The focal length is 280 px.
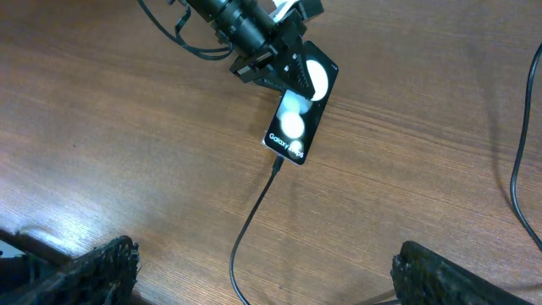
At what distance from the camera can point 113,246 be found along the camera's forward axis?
0.272ft

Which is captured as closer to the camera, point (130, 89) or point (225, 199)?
point (225, 199)

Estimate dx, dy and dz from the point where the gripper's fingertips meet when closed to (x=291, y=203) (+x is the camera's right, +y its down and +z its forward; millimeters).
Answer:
(31, 34, 270)

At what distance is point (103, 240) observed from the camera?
39.6 cm

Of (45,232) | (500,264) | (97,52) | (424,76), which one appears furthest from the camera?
(97,52)

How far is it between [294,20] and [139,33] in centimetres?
36.5

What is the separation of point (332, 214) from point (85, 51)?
557 mm

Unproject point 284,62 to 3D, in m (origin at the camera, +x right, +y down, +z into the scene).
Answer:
(0.019, -0.107, 0.328)

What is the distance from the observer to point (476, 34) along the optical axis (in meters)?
0.401

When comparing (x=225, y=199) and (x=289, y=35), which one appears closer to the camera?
(x=289, y=35)

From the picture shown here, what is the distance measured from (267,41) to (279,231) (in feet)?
0.764

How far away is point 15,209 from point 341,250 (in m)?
0.511

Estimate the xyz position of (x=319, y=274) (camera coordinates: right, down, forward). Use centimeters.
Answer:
(6.2, 14.9, 33.0)

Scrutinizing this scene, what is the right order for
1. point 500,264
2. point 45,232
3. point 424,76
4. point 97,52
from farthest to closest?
point 97,52 → point 45,232 → point 424,76 → point 500,264

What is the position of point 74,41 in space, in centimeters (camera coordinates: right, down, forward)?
(-39.5, -22.4, 55.5)

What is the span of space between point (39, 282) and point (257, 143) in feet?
1.133

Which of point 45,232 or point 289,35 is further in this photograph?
point 45,232

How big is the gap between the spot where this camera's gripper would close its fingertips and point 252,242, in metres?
0.276

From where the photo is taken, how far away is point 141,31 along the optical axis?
0.530m

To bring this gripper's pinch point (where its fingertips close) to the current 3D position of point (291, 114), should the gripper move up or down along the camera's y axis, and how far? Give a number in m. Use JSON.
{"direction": "up", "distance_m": 0.084}

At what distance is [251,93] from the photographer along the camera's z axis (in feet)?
1.424

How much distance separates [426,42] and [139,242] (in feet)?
1.680

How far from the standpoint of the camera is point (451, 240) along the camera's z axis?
1.040 ft

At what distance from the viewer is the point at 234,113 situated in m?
0.427

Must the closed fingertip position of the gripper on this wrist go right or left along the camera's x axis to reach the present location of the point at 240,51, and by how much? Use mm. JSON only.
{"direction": "left", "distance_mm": 34}

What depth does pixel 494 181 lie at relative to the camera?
1.081 ft

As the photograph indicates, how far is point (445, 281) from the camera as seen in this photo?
0.227 feet
